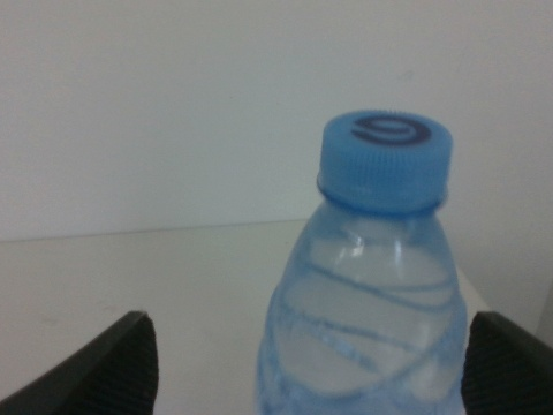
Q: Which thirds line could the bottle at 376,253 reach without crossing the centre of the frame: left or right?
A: right
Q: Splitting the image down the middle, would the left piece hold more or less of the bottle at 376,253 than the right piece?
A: less
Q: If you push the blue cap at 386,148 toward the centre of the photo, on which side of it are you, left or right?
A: right
